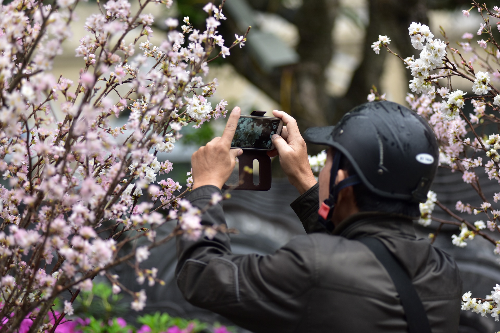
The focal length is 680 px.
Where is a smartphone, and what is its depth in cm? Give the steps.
Location: (256, 132)
Edge pixels: (232, 139), (282, 125)
Span in pixels = sqrt((282 - 232)^2 + (139 - 125)^2) = 52 px
Actual span: about 10.9 cm
Depth = focal length * actual span / span in pixels = 680 * 10.9 / 52 = 142.5 cm
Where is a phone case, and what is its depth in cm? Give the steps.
Location: (248, 162)
Edge pixels: (246, 189), (264, 111)
Span in pixels = sqrt((264 - 246)^2 + (189 - 111)^2) = 80 px
Actual span: about 17.0 cm
Depth = focal length * actual span / span in pixels = 680 * 17.0 / 80 = 144.5 cm
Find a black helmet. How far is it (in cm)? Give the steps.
Location: (385, 148)
Edge pixels: (311, 128), (435, 174)
Span in pixels = sqrt((435 - 311)^2 + (174 - 128)^2) = 132 px
Actual span: about 23.7 cm
Depth = focal length * actual span / span in pixels = 680 * 23.7 / 132 = 122.1 cm
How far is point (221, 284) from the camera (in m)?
1.15
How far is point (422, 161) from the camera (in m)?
1.21
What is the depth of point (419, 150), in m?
1.21
